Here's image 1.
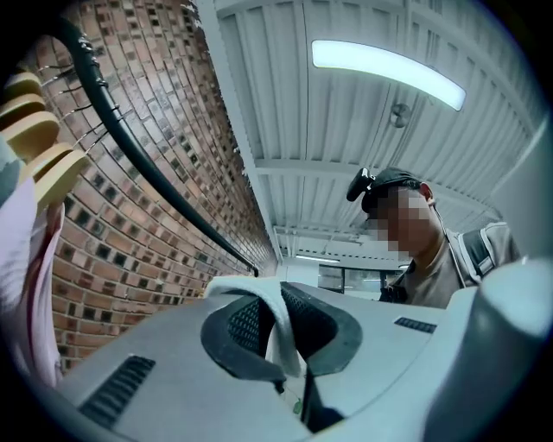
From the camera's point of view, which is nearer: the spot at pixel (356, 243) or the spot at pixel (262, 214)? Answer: spot at pixel (262, 214)
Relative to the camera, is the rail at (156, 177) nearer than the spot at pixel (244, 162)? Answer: Yes
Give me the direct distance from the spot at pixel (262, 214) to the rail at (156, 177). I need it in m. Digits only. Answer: 1.86
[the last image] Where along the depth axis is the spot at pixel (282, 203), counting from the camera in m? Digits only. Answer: 2.40
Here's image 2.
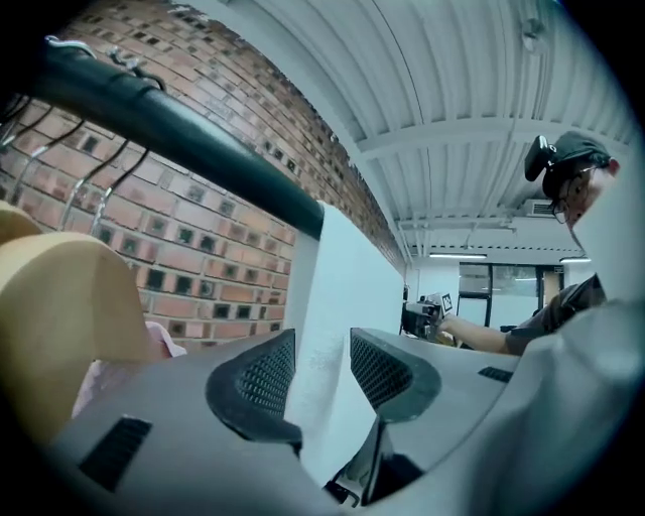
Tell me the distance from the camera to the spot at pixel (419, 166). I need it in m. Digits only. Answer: 1.40
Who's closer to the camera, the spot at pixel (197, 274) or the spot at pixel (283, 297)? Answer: spot at pixel (197, 274)
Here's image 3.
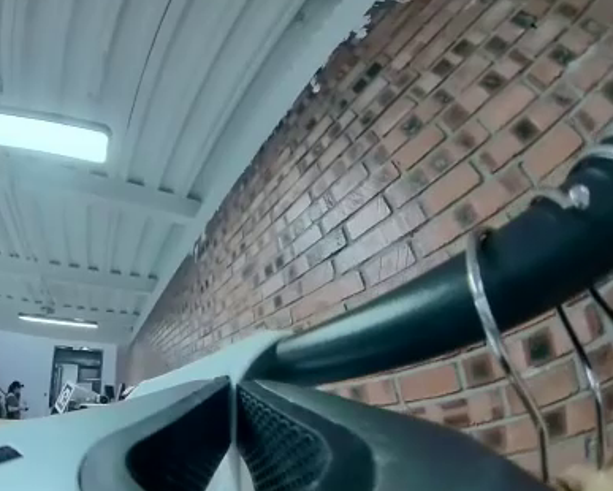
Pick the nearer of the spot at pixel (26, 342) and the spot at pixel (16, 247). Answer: spot at pixel (16, 247)
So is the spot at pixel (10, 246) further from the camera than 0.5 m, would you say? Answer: Yes
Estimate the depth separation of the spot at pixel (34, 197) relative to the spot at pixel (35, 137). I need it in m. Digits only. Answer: 0.51
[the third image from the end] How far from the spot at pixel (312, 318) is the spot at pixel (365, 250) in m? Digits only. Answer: 4.54
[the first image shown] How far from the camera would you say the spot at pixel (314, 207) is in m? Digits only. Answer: 2.31
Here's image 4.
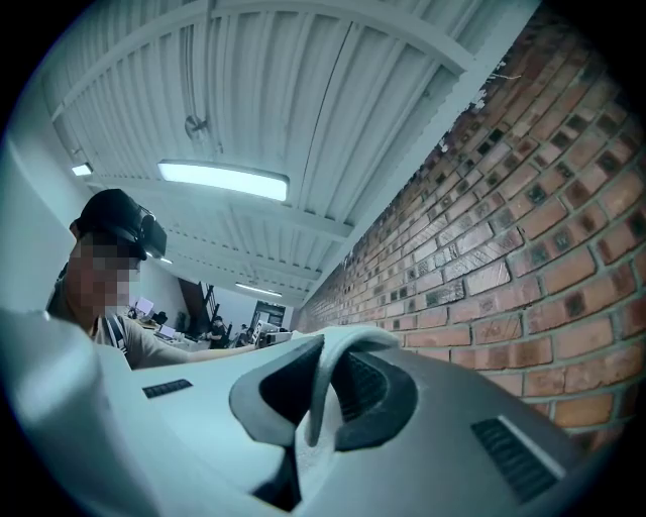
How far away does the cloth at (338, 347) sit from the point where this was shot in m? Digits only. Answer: 0.09
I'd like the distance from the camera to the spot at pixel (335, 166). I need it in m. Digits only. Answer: 1.15
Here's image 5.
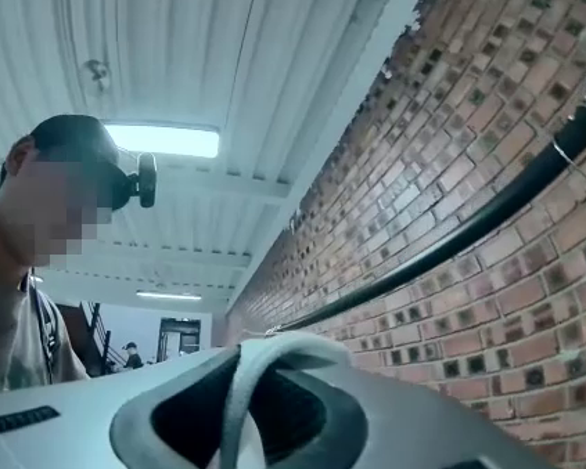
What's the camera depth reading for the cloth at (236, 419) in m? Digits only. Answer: 0.07
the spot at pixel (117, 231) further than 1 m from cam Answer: Yes
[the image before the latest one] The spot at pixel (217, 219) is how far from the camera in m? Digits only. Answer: 1.99
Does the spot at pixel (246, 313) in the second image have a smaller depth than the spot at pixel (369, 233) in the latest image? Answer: Yes
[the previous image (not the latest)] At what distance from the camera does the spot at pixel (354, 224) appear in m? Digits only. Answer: 1.72
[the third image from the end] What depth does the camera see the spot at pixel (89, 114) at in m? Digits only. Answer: 0.90
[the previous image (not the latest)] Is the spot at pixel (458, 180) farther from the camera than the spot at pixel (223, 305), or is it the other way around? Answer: spot at pixel (223, 305)
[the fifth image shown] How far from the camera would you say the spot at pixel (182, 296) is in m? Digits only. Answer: 3.16
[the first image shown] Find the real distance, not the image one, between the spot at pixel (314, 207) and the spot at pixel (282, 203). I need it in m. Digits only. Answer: 0.61
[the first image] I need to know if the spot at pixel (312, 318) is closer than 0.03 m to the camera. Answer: No
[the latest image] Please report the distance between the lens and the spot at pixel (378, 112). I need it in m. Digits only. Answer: 0.86
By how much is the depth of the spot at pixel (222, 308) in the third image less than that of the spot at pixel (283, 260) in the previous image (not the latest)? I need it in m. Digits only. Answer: 1.81
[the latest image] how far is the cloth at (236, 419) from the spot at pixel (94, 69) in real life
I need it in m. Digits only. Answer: 1.31
